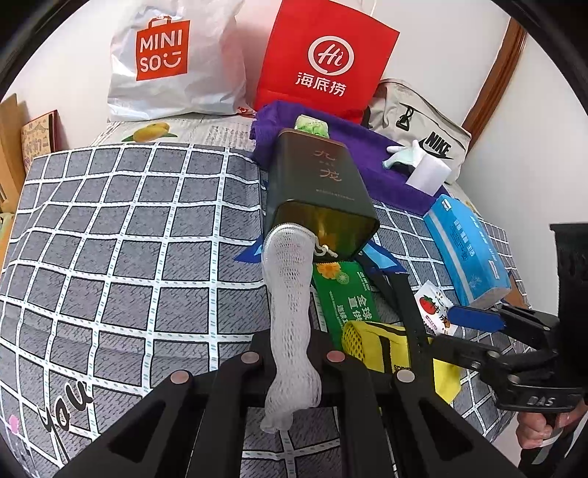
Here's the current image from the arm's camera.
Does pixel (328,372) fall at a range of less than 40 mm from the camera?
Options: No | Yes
No

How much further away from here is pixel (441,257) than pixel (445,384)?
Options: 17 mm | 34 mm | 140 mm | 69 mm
140 mm

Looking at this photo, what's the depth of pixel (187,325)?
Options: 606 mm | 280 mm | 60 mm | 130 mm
130 mm

